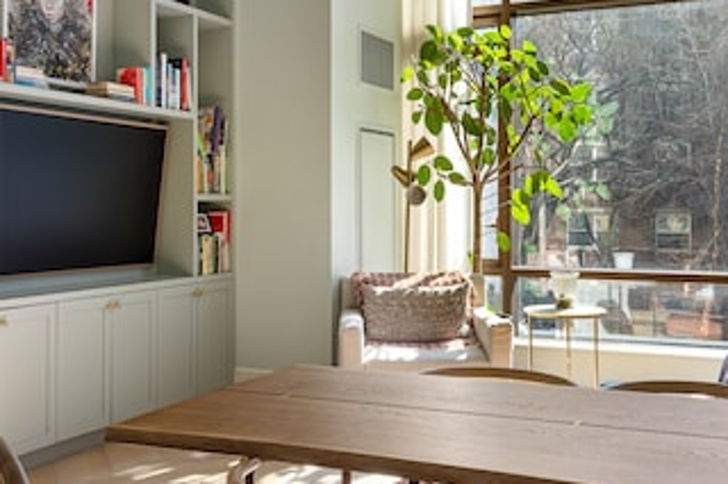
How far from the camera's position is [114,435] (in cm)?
192

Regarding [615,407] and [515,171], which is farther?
[515,171]

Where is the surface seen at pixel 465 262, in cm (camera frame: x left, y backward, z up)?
(-63, -606, -13)

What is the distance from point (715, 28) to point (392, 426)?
4541 mm

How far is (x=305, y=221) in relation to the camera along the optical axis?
5346 millimetres

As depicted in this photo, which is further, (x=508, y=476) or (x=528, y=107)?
(x=528, y=107)

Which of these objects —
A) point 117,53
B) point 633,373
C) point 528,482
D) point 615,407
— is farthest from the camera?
point 633,373

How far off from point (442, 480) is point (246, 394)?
0.73 m

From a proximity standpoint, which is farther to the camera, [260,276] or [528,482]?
[260,276]

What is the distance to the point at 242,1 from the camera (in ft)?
18.1

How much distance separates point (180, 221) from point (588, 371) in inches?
103

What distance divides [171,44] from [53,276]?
1.49m

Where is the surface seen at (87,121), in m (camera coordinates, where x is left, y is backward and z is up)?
(1.33, -4.58, 0.58)

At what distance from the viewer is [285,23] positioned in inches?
213

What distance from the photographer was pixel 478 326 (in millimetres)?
5050

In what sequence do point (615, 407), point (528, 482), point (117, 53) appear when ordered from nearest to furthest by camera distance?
point (528, 482) → point (615, 407) → point (117, 53)

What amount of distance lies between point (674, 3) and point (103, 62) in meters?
3.34

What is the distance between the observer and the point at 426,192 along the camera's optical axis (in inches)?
236

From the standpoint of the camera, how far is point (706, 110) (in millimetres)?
5719

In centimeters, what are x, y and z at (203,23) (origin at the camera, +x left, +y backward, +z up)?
(91, -540, 124)

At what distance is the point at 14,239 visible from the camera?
4.22m

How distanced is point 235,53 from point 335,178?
3.12 feet

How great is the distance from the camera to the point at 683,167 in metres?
5.76
